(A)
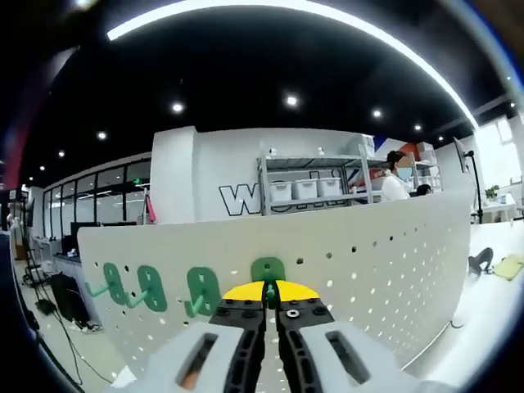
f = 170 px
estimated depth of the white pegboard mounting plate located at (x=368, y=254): 0.14 m
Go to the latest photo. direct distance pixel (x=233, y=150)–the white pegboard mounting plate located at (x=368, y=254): 2.74 m
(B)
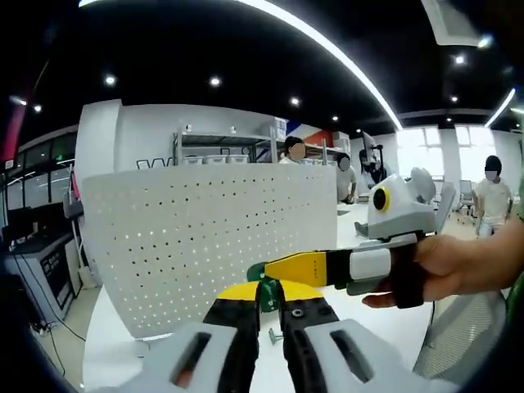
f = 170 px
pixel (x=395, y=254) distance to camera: 0.11 m
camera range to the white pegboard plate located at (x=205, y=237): 0.33 m
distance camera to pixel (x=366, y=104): 3.33 m
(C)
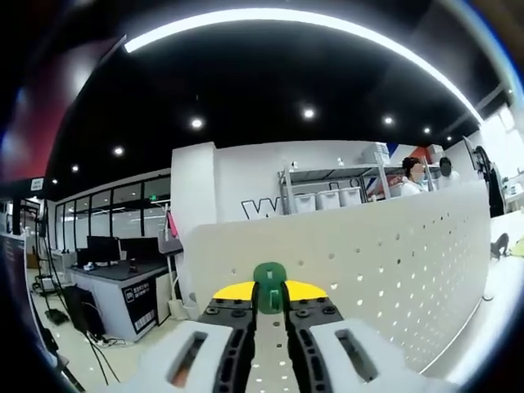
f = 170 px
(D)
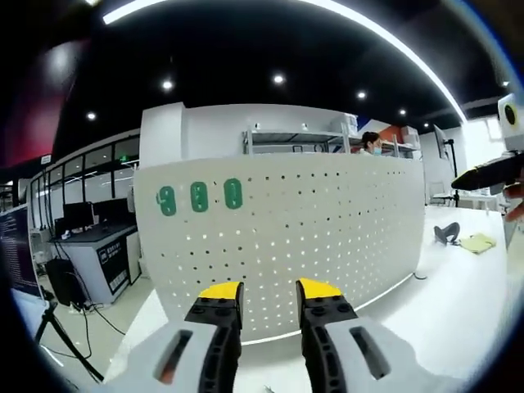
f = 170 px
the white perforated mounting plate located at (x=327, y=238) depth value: 0.29 m
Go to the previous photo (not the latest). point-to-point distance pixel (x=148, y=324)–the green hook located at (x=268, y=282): 2.22 m
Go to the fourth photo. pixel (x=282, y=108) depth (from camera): 2.82 m
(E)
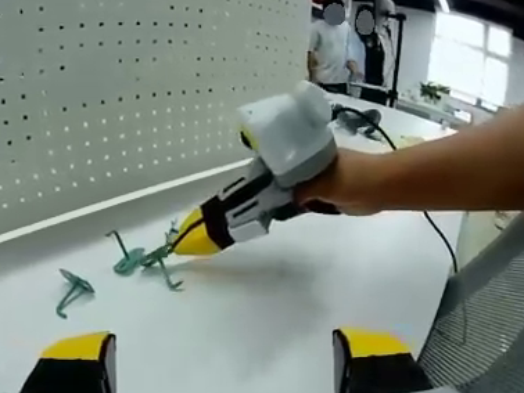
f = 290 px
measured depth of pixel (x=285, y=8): 0.49 m
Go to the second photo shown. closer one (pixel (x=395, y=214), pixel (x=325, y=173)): Pixel (x=395, y=214)
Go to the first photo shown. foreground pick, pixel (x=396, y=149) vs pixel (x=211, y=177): Pixel (x=211, y=177)
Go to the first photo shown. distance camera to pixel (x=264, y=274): 0.12 m
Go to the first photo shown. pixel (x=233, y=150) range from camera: 2.66 m
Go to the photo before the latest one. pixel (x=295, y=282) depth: 0.28 m
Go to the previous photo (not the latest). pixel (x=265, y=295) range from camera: 0.27 m
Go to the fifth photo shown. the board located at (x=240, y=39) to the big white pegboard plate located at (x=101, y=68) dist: 0.24 m
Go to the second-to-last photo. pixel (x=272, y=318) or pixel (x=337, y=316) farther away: Pixel (x=272, y=318)
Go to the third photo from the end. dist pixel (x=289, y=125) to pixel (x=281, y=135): 0.25 m
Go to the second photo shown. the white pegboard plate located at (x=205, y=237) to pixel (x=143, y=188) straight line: 0.16 m
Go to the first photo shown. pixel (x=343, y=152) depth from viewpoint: 2.92 m
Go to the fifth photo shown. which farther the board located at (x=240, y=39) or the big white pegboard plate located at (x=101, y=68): The board
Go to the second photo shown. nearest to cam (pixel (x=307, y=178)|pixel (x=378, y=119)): Pixel (x=307, y=178)
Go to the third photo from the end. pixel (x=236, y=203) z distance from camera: 2.62 m
